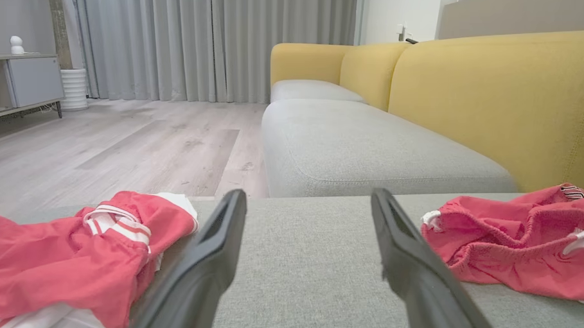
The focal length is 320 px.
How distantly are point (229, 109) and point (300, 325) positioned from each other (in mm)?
3082

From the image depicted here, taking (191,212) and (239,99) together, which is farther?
(239,99)

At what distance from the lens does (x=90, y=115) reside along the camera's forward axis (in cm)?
266.1

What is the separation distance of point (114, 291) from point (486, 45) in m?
1.152

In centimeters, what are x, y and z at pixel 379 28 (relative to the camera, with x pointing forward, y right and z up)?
(271.2, 75.7, 117.3)

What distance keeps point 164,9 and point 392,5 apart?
2281mm

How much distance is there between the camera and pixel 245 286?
0.902 ft

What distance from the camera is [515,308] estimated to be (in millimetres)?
249

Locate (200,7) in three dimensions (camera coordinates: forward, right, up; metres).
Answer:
(3.308, -0.936, 1.616)

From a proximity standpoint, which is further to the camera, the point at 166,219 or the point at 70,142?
the point at 70,142

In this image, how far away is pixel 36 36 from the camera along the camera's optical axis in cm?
268.9

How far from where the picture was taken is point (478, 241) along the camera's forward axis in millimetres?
294

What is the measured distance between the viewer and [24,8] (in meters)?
2.537

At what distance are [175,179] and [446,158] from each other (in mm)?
1172

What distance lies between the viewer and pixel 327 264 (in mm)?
304

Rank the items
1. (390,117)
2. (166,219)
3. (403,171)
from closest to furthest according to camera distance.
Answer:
1. (166,219)
2. (403,171)
3. (390,117)

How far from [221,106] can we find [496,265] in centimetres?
323.3

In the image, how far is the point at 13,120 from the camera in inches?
94.71

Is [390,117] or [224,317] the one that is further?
[390,117]

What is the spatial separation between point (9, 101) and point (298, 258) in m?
2.565

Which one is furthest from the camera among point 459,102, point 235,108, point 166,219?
point 235,108

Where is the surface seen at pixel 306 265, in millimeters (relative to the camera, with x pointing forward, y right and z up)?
(302, 15, -99)

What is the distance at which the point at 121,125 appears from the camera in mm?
2375
